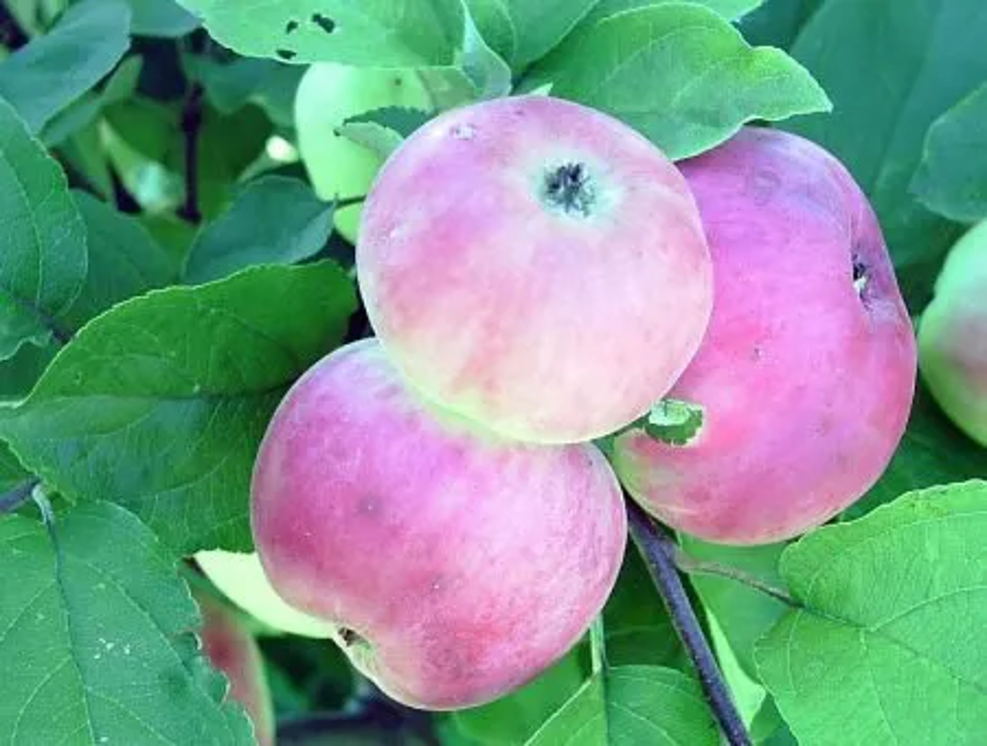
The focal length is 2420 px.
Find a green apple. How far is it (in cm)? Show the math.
Position in the image: (332, 112)
Edges: (336, 229), (365, 69)
Size in pixels = sqrt((365 - 336)^2 + (229 - 69)^2) = 163 px
Actual size: about 3.4 cm
Distance = focal length * actual size / size in pixels = 2420 * 3.4 / 163 = 50.5 cm
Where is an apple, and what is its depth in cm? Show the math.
Position in the image: (784, 352)
Edges: (753, 540), (814, 145)
Size in pixels = sqrt((814 - 753)^2 + (540 - 145)^2) = 400 px
Actual size: about 6.8 cm
Distance = focal length * actual size / size in pixels = 2420 * 6.8 / 400 = 41.1 cm
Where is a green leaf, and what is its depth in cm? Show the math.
Position in the image: (262, 229)
Edges: (185, 268), (327, 202)
Size in pixels = sqrt((327 - 185)^2 + (268 - 202)^2) = 157 px
Actual size: about 3.1 cm
Distance = focal length * actual size / size in pixels = 2420 * 3.1 / 157 = 47.8 cm
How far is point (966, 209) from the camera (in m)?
0.495
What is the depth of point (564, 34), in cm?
42.0
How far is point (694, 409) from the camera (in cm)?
40.4
